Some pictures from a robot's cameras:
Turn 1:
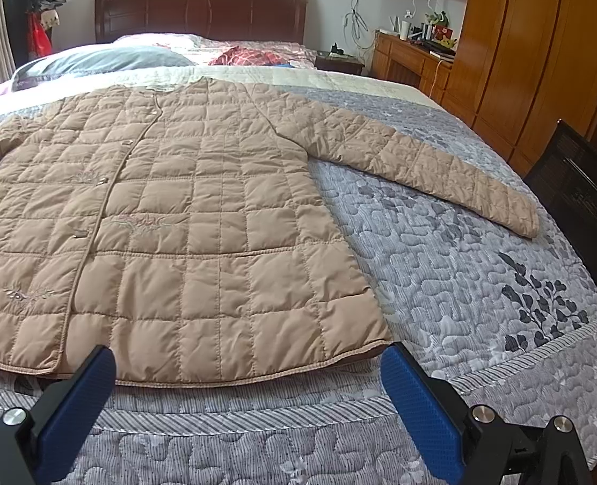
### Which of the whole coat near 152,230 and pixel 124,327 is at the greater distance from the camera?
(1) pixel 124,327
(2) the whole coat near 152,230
2

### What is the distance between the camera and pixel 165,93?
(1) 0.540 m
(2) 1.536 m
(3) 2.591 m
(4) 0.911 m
1

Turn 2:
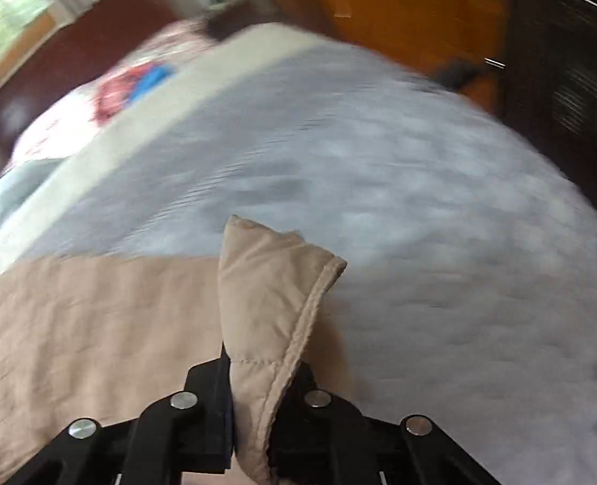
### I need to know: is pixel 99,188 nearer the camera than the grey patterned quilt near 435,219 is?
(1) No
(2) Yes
1

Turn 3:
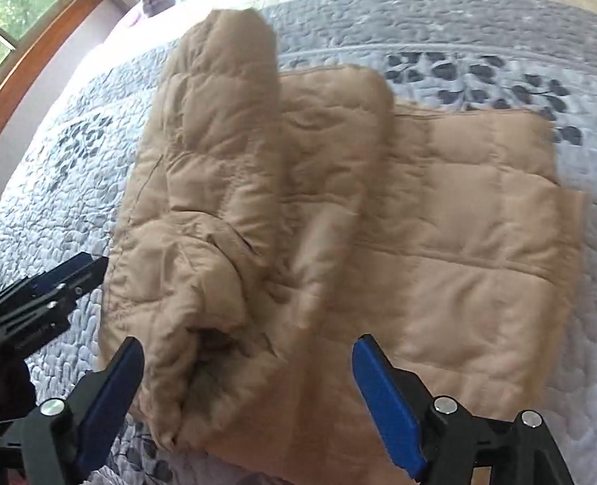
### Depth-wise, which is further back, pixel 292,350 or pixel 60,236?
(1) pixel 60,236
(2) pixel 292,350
1

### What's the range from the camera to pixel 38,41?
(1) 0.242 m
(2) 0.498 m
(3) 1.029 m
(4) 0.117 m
3

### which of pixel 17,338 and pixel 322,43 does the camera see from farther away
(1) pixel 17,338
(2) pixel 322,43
2

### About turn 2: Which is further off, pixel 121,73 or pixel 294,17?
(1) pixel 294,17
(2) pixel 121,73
1

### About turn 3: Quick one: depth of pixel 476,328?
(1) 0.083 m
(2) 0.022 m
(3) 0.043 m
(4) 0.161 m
4

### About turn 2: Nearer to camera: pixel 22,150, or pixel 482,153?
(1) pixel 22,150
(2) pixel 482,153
2

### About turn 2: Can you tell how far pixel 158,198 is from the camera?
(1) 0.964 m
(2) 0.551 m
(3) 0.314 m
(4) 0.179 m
3

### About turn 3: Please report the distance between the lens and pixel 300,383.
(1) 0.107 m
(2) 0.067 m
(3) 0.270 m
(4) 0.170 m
4

